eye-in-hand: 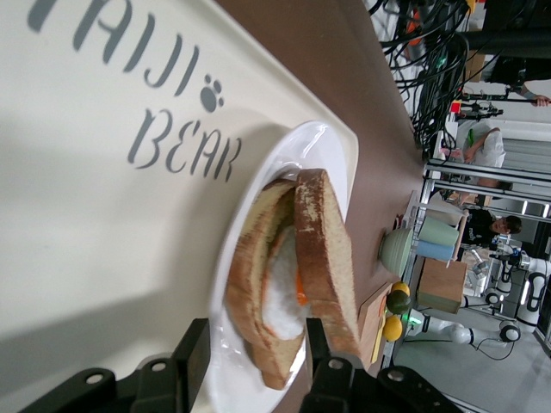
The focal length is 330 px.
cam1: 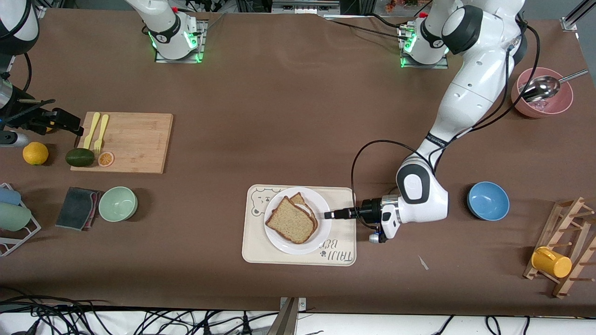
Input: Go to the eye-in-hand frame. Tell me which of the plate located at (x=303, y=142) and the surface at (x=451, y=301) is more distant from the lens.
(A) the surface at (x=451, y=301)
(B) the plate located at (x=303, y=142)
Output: A
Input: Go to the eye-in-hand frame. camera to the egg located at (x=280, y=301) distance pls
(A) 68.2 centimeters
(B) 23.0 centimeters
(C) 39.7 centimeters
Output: B
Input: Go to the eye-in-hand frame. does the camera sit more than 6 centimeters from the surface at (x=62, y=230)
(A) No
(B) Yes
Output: B
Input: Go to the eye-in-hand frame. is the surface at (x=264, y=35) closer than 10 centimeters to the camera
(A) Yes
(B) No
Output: B
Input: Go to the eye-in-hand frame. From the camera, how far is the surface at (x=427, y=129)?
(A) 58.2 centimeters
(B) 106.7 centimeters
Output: B
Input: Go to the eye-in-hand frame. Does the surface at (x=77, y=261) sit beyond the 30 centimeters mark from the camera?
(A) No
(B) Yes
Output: A
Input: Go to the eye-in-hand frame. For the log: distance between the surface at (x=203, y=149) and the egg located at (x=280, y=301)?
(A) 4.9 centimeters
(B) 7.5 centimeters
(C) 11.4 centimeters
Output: C
